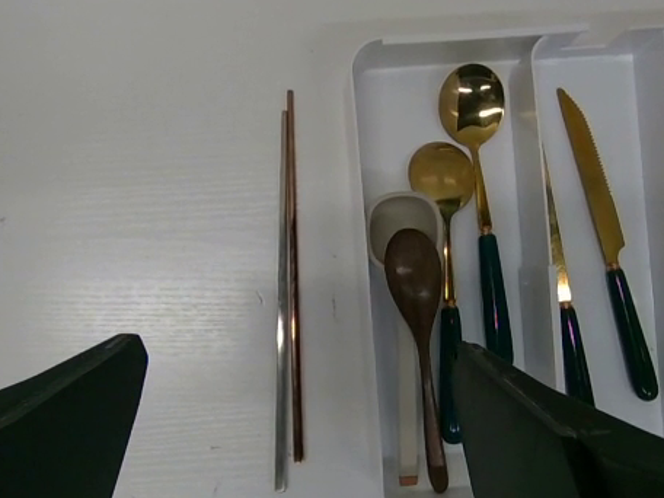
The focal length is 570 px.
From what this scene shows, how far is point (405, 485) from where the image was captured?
33.9 cm

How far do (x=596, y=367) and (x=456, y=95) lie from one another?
18.6cm

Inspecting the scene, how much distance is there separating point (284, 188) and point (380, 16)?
0.123 meters

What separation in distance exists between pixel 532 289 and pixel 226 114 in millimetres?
215

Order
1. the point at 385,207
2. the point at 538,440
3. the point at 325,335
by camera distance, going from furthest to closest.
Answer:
the point at 325,335, the point at 385,207, the point at 538,440

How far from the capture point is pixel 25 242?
0.348m

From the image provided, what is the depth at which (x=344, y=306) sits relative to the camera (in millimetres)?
353

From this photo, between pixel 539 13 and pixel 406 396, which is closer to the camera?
pixel 406 396

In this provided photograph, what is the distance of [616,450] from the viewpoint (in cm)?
7.6

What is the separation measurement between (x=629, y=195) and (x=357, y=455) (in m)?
0.233

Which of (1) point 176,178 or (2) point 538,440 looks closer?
(2) point 538,440

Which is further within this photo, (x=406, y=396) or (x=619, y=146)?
(x=619, y=146)

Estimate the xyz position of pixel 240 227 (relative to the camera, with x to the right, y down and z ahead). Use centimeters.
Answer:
(-5.6, -1.3, 35.4)

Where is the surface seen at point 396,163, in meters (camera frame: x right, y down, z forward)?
(0.040, -0.052, 0.359)

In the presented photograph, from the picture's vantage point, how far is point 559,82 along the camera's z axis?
0.364 metres

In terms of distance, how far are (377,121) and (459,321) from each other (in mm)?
132

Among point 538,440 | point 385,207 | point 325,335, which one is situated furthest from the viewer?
point 325,335

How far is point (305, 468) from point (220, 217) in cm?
16.3

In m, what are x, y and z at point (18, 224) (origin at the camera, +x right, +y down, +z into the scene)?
(-0.194, -0.015, 0.349)

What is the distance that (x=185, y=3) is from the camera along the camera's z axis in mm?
362

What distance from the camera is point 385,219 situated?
0.329m

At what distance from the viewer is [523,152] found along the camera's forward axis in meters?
0.348

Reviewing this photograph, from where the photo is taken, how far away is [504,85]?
358mm
